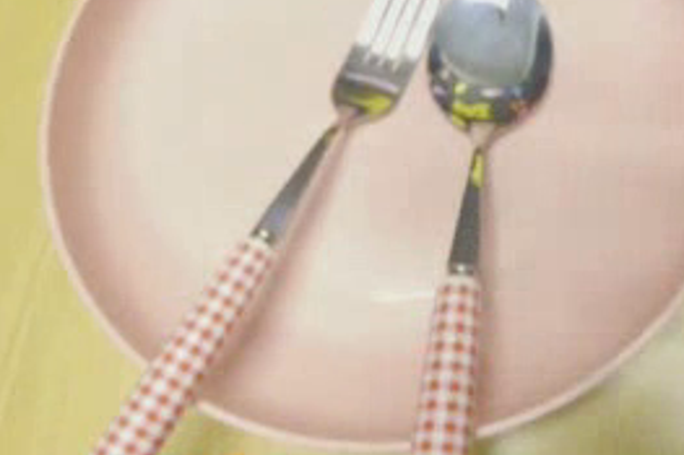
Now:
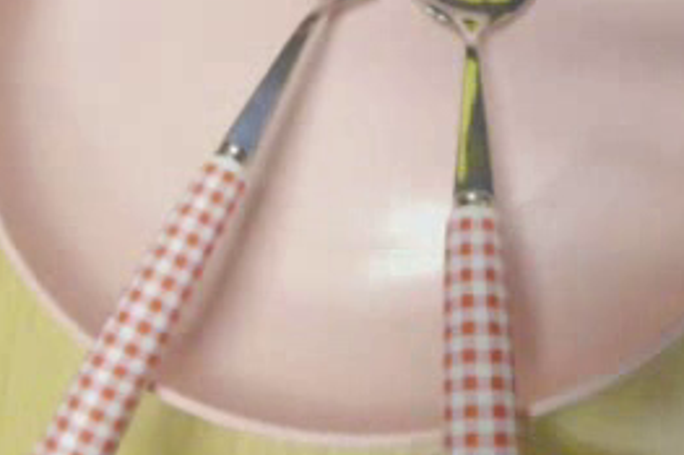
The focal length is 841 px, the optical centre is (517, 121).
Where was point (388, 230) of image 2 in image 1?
[389, 290]
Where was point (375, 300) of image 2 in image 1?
[374, 341]
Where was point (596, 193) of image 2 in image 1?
[557, 260]
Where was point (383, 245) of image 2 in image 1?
[384, 301]
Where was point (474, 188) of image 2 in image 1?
[461, 261]
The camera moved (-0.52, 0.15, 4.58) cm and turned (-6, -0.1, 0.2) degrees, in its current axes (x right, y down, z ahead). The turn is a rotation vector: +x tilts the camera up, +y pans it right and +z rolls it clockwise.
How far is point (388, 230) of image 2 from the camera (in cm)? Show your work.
In image 1: (389, 290)
Lens distortion: too large to triangulate
Depth by eye: about 18.1 cm
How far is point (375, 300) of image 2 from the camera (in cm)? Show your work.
In image 1: (374, 341)
Lens distortion: too large to triangulate
Depth by eye: about 17.5 cm
